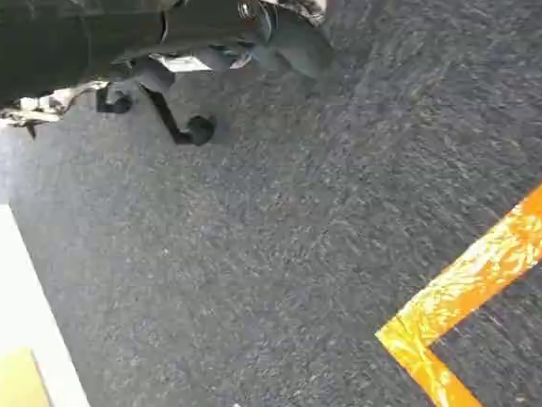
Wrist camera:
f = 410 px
(1) Tell me how much more distant the point at column 314, row 278 is than the point at column 541, row 59.
Solution: Approximately 0.259 metres
(2) From the point at column 378, row 277, how far is the point at column 354, row 404?
Solution: Approximately 0.243 metres
(3) Please tell me the depth of the point at column 288, row 364 as seen from the camera.
Solution: Approximately 0.801 metres
(4) How far is the point at column 288, row 364 from the point at column 541, row 59?
Solution: Approximately 0.633 metres
